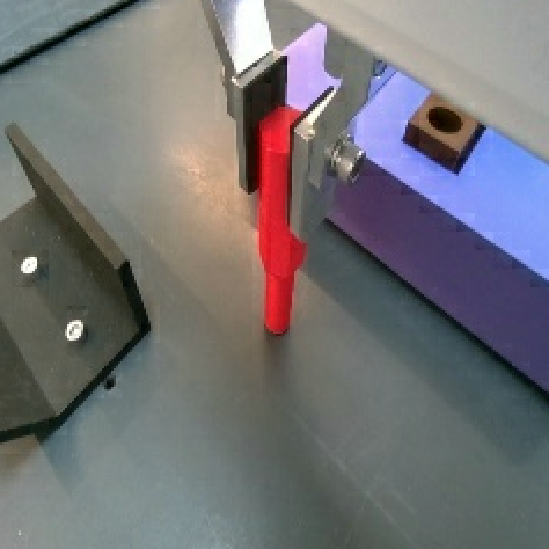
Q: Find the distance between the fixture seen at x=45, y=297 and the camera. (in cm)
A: Roughly 20.6 cm.
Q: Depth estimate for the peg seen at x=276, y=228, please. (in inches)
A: Roughly 6.3 in.
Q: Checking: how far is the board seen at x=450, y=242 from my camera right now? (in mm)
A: Roughly 187 mm.
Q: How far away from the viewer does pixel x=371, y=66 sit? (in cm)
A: Roughly 9.5 cm.
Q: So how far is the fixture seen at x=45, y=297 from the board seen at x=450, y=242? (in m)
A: Roughly 0.227 m.
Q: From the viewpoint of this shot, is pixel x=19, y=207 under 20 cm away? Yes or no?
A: No.
